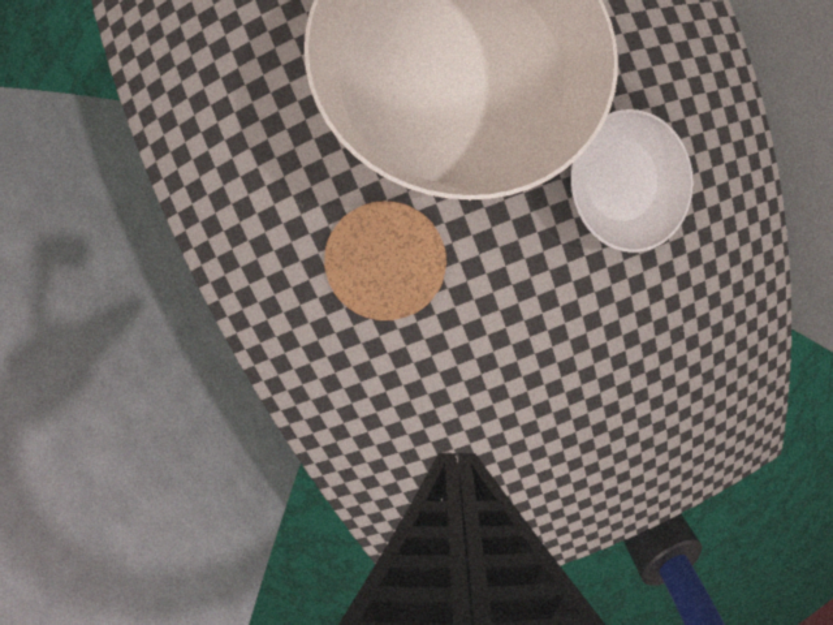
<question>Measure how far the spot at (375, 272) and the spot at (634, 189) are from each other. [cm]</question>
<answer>approximately 20.3 cm</answer>
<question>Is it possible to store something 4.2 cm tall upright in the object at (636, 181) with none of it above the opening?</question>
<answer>no</answer>
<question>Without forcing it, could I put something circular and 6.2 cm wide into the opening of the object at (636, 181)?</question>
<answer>yes</answer>
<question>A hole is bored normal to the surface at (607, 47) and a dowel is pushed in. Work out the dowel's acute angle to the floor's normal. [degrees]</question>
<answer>approximately 86 degrees</answer>
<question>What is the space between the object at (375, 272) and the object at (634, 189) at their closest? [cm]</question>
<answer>approximately 9.6 cm</answer>
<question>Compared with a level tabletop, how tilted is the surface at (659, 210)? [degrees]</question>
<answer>approximately 42 degrees</answer>
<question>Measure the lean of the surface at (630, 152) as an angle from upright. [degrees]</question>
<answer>approximately 90 degrees</answer>
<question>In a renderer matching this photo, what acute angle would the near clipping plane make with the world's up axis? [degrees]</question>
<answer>approximately 71 degrees</answer>
